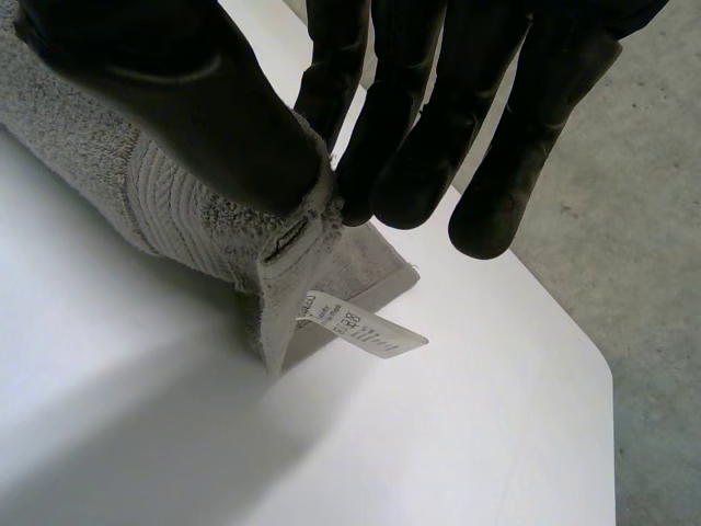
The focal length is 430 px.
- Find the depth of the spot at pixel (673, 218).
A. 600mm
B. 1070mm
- A
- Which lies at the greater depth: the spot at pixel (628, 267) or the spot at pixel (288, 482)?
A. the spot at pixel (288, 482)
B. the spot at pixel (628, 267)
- B
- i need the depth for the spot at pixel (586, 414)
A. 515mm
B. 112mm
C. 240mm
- A
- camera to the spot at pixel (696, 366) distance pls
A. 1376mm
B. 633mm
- B
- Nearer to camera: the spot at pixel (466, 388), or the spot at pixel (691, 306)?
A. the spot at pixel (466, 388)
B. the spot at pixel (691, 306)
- A
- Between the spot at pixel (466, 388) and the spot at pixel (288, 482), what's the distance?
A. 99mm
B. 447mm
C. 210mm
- C
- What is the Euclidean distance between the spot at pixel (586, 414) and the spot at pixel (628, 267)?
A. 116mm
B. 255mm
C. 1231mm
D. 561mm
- B
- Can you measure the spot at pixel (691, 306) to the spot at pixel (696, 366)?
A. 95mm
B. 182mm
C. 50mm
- A
